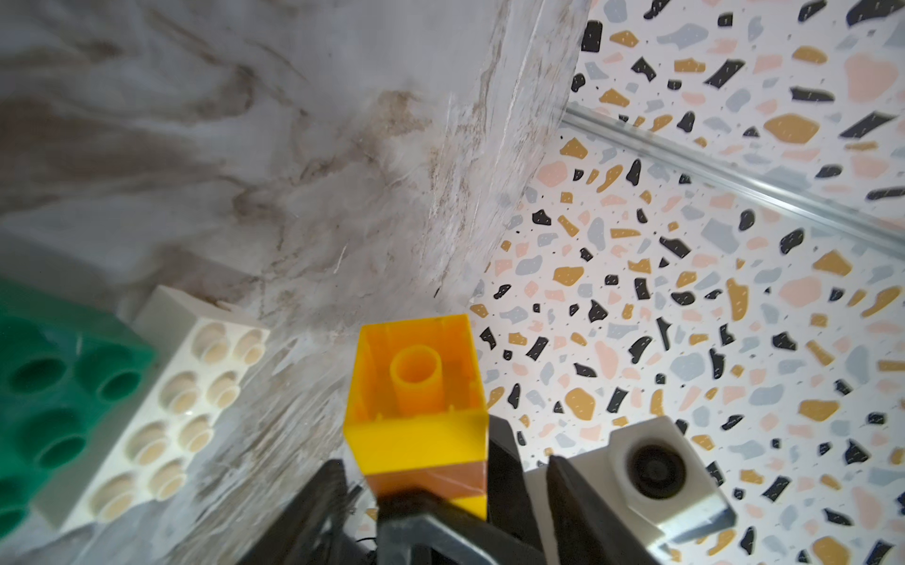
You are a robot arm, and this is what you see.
With the gripper as reference, the green brick at (77, 361) sits to the left.
Relative to my fingers, the white studded lego brick at (209, 340) is on my left.
Measured in the wrist cam image, the green brick at (77, 361)'s vertical distance from the end effector's aim line is 44 mm up.
Along where the gripper points, the separation between its tips and the white studded lego brick at (209, 340) is 17 mm.
